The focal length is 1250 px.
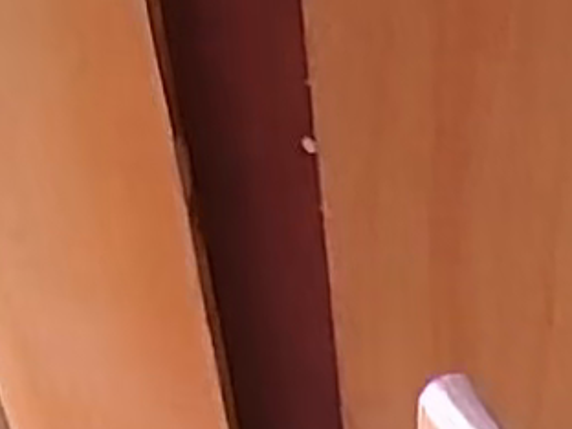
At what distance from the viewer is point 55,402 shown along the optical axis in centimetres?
57.2

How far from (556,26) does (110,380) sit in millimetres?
270

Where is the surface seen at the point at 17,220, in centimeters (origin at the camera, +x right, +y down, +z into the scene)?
(-10.8, 0.3, 51.0)

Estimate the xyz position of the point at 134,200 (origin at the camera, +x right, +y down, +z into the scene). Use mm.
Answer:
(-60, -5, 496)

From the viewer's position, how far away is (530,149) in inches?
16.76

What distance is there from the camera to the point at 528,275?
46.3cm

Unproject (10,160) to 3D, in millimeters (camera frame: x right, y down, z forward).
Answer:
(-107, -21, 490)

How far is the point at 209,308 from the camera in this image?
0.527 metres

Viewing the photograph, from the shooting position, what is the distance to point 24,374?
56.4 cm

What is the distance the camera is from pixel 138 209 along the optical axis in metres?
0.499

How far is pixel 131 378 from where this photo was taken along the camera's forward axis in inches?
21.96

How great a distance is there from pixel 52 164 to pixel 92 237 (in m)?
0.038

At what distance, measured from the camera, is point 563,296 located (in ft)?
1.519

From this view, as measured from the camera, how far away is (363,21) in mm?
404
